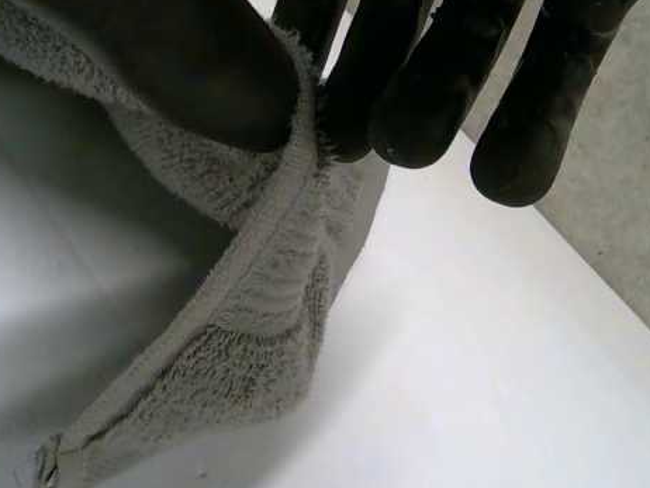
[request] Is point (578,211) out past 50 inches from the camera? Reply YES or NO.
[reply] NO.
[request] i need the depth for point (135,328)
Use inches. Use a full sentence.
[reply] Point (135,328) sits 8.1 inches from the camera.
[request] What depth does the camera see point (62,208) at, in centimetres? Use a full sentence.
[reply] Looking through the camera, point (62,208) is about 21.6 centimetres away.
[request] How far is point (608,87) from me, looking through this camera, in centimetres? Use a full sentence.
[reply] The camera sees point (608,87) at a depth of 57.9 centimetres.
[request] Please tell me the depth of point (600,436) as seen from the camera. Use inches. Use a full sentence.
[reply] Point (600,436) lies at roughly 14.7 inches from the camera.
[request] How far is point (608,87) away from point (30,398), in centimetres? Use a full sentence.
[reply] The Euclidean distance from point (608,87) to point (30,398) measures 60.6 centimetres.
